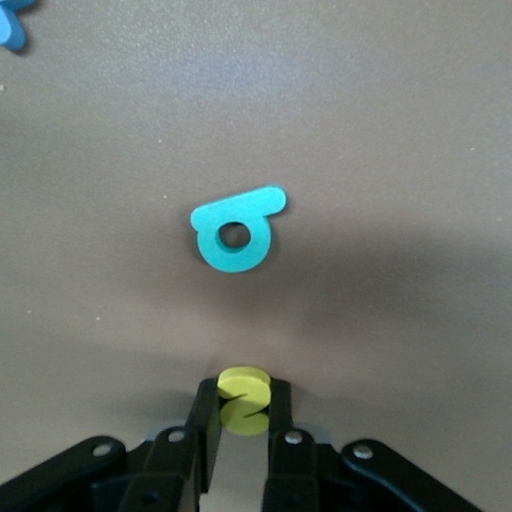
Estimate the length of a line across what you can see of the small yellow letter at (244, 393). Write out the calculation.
Real span ≈ 2.7 cm
Endpoints: (244, 366), (244, 435)
Span in the image = 435 - 366 = 69 px
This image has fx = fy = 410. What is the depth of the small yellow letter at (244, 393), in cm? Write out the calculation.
Distance = focal length × real span / span in the image = 410 × 2.7 / 69 = 16.0 cm
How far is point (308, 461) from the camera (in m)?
0.11
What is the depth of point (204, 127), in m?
0.14
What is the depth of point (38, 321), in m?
0.15
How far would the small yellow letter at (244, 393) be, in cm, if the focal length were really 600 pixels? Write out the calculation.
Distance = focal length × real span / span in the image = 600 × 2.7 / 69 = 23.5 cm
